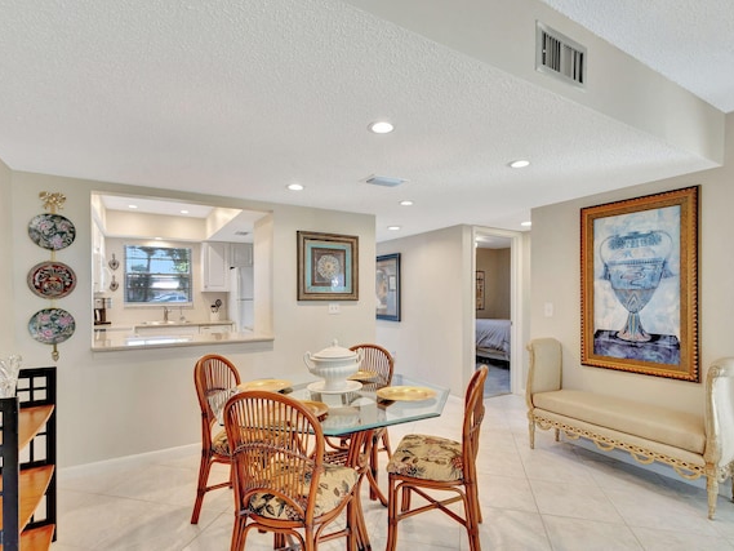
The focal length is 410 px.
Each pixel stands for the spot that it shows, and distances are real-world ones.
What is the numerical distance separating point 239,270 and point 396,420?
451cm

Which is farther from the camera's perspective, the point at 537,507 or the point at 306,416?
the point at 537,507

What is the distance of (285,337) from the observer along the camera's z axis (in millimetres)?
3766

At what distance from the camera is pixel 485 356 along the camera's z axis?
696 centimetres

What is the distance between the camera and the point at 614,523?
2.32 m

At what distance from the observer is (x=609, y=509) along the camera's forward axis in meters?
2.48

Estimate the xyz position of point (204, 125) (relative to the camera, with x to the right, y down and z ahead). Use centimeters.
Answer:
(-80, -73, 199)

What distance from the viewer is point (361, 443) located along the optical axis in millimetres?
2229

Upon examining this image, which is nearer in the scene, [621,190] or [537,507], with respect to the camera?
[537,507]

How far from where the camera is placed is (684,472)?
8.36ft

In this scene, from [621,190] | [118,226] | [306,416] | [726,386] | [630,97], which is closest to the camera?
[306,416]

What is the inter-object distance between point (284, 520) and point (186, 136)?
188 cm

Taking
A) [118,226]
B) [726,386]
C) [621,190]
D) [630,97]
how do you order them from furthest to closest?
[118,226], [621,190], [726,386], [630,97]

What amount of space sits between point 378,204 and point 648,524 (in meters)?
2.93

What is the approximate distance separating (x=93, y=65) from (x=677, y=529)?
3.55m

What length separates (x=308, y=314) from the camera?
391cm

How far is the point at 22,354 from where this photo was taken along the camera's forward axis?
9.05 ft

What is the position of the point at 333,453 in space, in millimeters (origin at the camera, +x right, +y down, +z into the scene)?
(-214, 1128, 2582)

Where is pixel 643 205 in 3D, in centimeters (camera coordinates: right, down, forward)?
(209, -53, 309)

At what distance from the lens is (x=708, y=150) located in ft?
8.32

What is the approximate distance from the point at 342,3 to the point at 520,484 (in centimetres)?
296

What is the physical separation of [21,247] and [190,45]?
231 cm

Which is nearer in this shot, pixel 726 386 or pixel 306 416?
pixel 306 416
